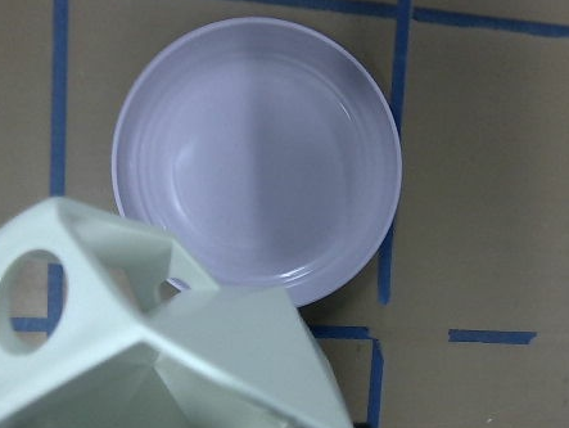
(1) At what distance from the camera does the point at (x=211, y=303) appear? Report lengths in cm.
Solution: 15.5 cm.
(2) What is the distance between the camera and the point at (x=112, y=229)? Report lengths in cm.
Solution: 15.8 cm.
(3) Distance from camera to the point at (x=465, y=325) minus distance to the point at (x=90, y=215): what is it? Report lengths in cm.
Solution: 25.7 cm.
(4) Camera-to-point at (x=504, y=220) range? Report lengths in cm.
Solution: 39.8 cm.
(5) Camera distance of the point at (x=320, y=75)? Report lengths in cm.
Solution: 38.2 cm.
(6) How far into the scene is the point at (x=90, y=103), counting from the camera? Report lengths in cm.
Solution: 38.0 cm.
